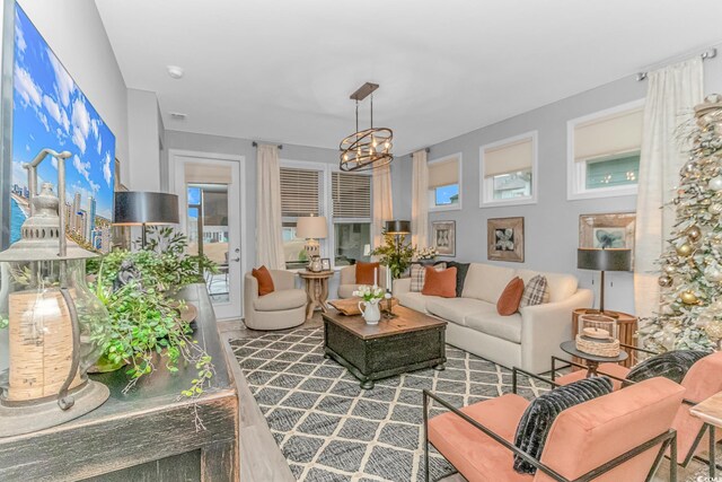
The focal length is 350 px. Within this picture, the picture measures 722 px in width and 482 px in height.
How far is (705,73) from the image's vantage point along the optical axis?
2887 mm

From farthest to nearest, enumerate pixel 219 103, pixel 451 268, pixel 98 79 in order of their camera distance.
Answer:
1. pixel 451 268
2. pixel 219 103
3. pixel 98 79

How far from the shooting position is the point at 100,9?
229 cm

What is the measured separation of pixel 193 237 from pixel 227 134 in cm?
162

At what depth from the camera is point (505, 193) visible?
4.77 meters

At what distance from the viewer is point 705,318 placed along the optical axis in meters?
2.43

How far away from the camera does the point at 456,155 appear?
5418mm

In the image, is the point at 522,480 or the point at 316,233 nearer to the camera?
the point at 522,480

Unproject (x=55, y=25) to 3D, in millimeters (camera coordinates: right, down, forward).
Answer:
(-1384, -977, 1585)

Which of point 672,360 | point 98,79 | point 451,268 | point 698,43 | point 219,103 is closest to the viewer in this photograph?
point 672,360

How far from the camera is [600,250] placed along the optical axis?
3102 millimetres

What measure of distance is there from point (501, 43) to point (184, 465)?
322cm

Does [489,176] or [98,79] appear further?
[489,176]

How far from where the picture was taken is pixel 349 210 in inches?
252

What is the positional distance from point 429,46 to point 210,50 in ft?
5.73

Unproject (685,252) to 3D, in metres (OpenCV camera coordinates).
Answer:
(2.39, 0.08, 2.57)

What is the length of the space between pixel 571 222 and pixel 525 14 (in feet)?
7.69

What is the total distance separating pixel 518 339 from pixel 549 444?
225 centimetres

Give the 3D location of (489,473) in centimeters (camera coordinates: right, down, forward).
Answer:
(52, 94, 141)

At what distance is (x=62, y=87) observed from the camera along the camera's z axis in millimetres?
1516

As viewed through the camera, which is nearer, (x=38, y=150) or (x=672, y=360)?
(x=38, y=150)

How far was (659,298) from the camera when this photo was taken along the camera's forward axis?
10.1 feet

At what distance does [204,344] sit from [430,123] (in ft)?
14.0
